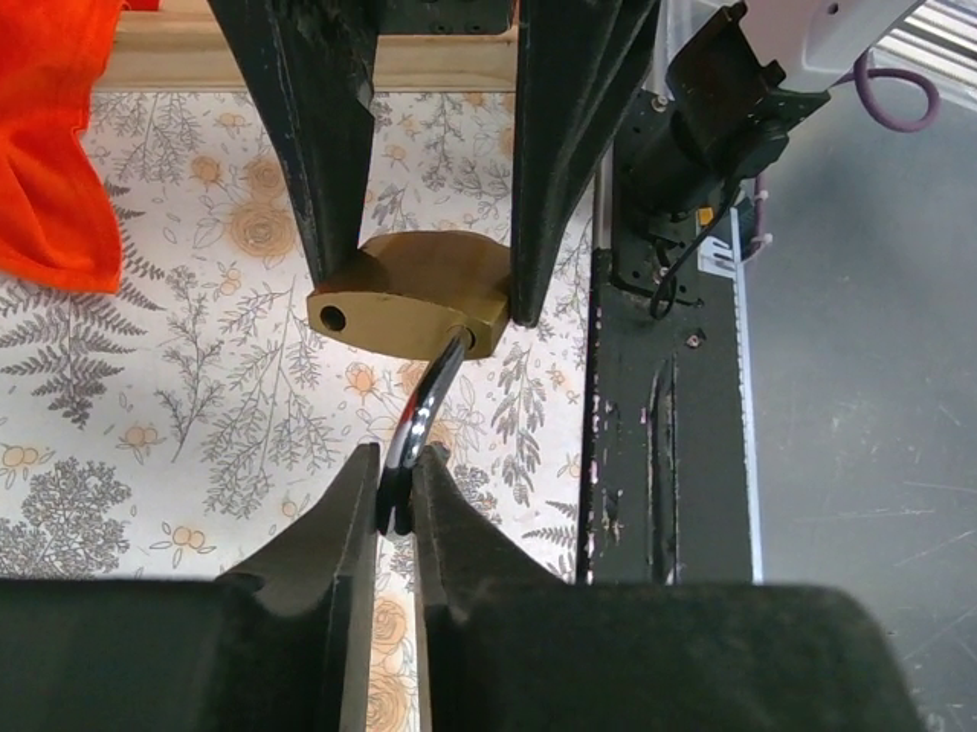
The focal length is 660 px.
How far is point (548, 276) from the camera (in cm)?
16.1
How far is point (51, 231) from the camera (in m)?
0.380
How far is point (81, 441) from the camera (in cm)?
35.1
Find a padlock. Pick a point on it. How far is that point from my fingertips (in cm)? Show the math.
Where the fingertips would meet: pixel (396, 455), depth ~ 14.9 cm
Padlock: pixel (423, 285), depth ~ 15.6 cm
Ahead = object depth - fingertip depth = 15.6 - 14.9 = 0.7 cm
Right of the fingertips ~ 0.6 cm
Down from the fingertips ~ -3.9 cm
Straight-line distance = sqrt(ahead**2 + right**2 + down**2) = sqrt(0.7**2 + 0.6**2 + (-3.9)**2) = 4.0 cm
